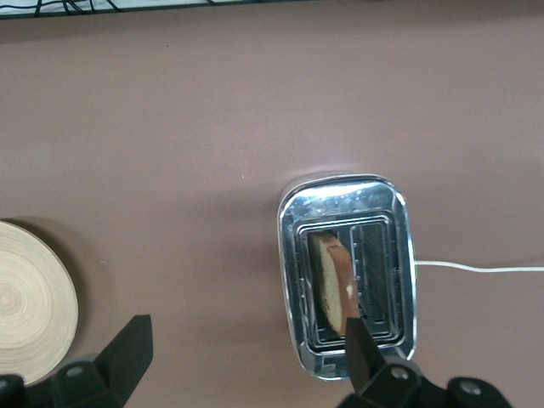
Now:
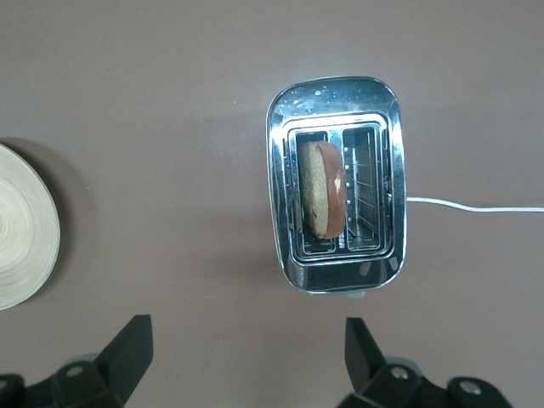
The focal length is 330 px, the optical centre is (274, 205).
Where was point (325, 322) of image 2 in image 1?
[338, 384]
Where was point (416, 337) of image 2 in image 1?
hidden
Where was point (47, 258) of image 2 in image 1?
[65, 333]
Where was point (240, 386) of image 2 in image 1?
out of view
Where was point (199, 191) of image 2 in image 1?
[211, 262]
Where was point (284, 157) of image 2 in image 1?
[296, 253]
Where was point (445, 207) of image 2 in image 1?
[452, 269]
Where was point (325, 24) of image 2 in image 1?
[327, 100]
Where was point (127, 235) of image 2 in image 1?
[143, 306]
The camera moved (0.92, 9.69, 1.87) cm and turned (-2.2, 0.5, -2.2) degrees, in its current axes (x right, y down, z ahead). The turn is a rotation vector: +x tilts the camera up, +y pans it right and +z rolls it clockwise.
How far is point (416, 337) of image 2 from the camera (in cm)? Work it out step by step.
Match in image 1: hidden, so can't triangulate
Depth by eye ≈ 59.0 cm
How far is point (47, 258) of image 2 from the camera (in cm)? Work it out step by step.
Match in image 1: (65, 333)
Lens distortion: small
With the camera's turn undone = (65, 333) rotated by (2.2, -0.5, 2.2) degrees = (59, 311)
Disparity in y = 311 − 258 = 53 px
Pixels from centre = 311 − 205 = 106 px
Depth = (focal length × move down − pixels from centre × move ahead) ÷ disparity = (330 × 9.69 − 106 × 1.87) ÷ 53 = (3197.7 − 198.22) ÷ 53 = 2999.48 ÷ 53 = 56.6 cm
